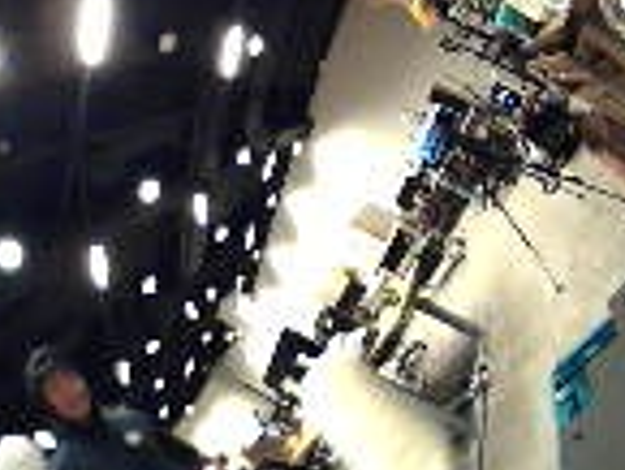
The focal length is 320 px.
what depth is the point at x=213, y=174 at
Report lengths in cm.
497.3 centimeters.
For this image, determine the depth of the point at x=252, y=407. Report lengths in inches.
276.9 inches.
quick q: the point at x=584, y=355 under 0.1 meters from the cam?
No.
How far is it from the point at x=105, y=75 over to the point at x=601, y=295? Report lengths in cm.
426.6 centimeters.
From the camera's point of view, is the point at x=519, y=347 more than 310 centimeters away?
No.
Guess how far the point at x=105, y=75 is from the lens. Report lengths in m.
2.825 meters.
